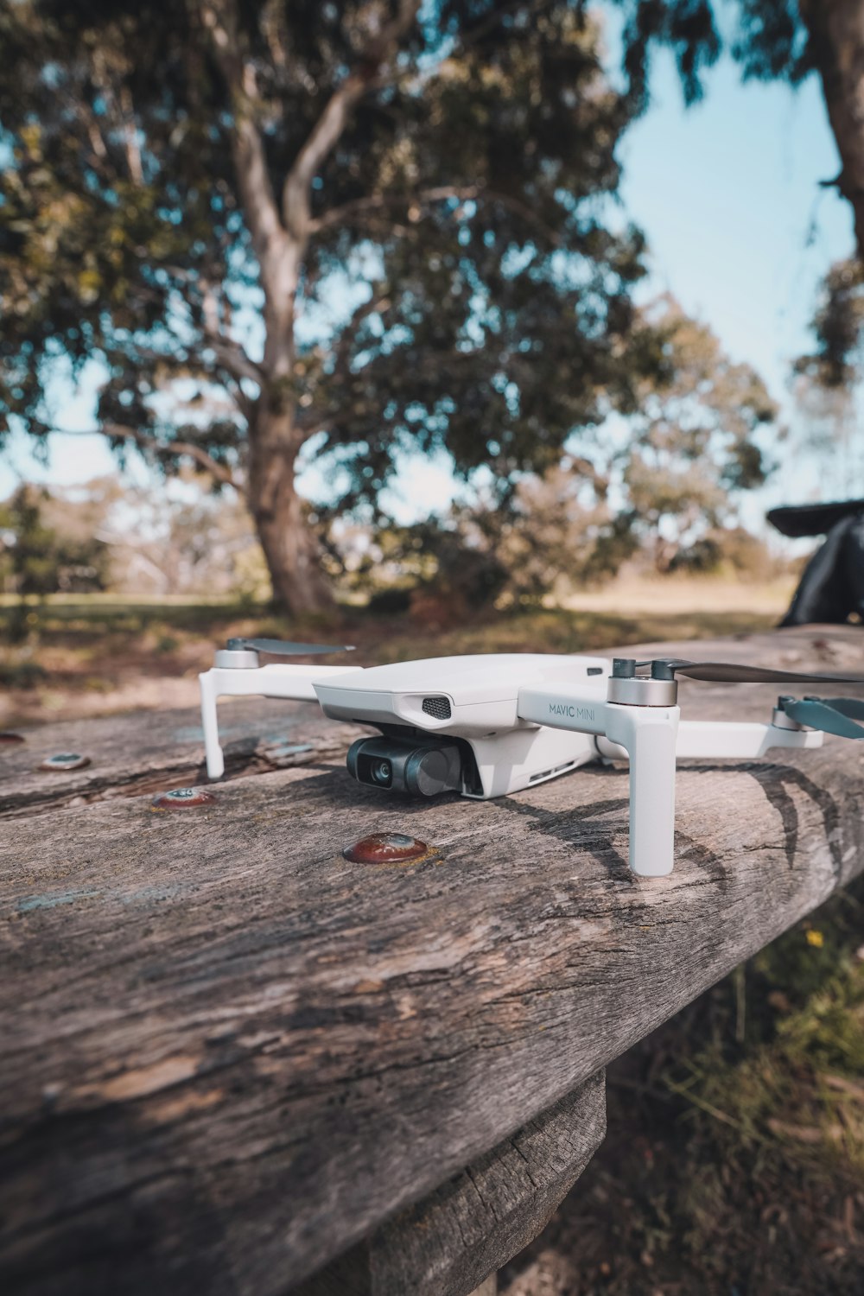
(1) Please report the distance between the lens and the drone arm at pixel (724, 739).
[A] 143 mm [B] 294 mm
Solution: B
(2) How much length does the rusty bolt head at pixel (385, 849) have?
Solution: 25 mm
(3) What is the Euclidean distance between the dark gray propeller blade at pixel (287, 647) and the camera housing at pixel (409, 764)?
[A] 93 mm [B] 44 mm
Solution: A
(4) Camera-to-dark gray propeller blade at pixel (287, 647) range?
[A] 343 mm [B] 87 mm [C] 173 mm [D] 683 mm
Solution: A
